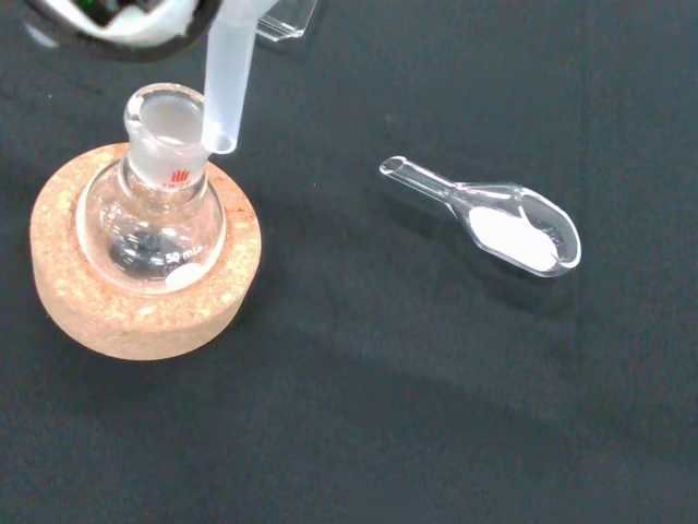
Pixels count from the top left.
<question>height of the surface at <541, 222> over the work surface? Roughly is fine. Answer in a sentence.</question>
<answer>Measured up from the work surface, the surface at <541, 222> is at 18mm.</answer>
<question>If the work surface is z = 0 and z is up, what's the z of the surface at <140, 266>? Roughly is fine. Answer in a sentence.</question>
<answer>The surface at <140, 266> is 36mm above the work surface.</answer>
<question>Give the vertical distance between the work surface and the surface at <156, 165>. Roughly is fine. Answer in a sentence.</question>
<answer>Measured up from the work surface, the surface at <156, 165> is at 82mm.</answer>
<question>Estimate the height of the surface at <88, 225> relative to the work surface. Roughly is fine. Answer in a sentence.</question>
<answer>Relative to the work surface, the height of the surface at <88, 225> is 36mm.</answer>
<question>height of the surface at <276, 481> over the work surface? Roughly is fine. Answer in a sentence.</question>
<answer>The surface at <276, 481> is 0mm above the work surface.</answer>
